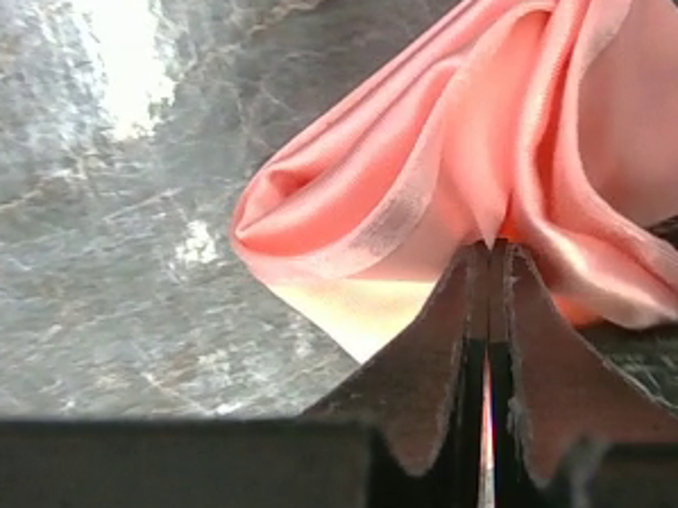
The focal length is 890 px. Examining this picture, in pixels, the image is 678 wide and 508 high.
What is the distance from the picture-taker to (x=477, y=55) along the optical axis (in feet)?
0.455

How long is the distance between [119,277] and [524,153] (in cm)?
8.2

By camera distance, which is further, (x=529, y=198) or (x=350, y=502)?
(x=529, y=198)

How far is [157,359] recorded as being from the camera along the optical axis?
18.7 centimetres

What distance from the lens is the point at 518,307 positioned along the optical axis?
115 mm

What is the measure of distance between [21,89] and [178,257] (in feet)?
0.132

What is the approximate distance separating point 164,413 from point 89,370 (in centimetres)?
1.8

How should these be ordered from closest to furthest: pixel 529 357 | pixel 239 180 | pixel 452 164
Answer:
pixel 529 357 < pixel 452 164 < pixel 239 180

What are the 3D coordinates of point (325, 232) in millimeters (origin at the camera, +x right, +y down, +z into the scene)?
(-2, -4, 147)

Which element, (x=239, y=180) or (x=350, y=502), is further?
(x=239, y=180)

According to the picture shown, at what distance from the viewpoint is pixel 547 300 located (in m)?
0.118

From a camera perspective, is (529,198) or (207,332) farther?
(207,332)

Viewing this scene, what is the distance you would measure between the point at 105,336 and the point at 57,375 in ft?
0.042

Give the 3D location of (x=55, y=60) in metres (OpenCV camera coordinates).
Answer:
(-0.047, -0.033, 0.155)

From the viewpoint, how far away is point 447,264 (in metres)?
0.143

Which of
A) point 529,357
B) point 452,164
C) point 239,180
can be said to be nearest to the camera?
point 529,357

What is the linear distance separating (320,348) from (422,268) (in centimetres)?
5.0

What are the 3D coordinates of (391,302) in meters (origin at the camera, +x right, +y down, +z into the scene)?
(0.009, 0.008, 0.151)

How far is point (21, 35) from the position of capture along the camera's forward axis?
153 mm

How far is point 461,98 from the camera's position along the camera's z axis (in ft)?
0.450

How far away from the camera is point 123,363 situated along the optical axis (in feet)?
0.613

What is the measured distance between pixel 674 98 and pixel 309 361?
0.296 feet

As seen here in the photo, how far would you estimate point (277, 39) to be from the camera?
0.154 meters
